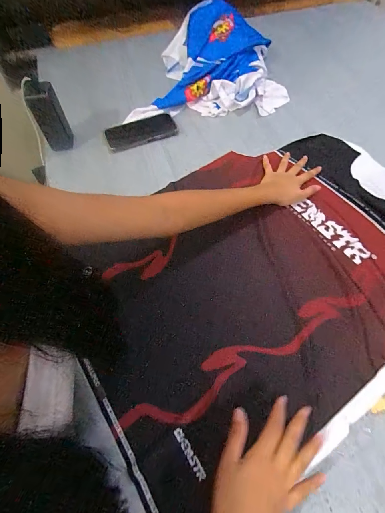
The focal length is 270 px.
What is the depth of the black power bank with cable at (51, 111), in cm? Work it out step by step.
Endpoints: (31, 79), (64, 151)
True size ≈ 17.2 cm
Size in pixels = sqrt((64 - 31)^2 + (151 - 79)^2) = 79 px
Distance from the camera = focal length * true size / size in pixels = 270 * 17.2 / 79 = 58.8 cm
